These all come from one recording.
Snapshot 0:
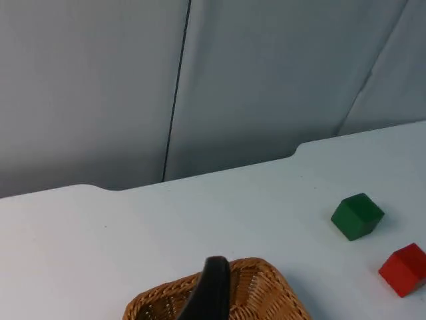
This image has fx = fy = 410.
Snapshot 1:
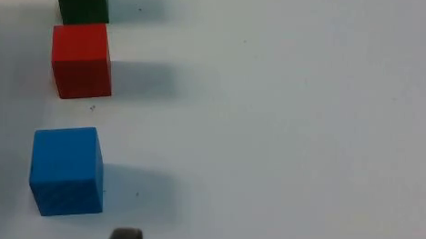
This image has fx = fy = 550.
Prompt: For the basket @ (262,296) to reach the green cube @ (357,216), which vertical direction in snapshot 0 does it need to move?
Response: up

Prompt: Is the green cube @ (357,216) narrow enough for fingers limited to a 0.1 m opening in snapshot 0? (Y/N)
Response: Y

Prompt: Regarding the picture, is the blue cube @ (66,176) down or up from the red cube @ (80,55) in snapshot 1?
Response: down

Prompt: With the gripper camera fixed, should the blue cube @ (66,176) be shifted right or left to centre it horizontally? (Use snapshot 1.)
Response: right

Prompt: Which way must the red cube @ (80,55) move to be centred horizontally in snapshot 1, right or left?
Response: right

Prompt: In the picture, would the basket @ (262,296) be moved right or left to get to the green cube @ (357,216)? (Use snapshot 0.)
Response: right

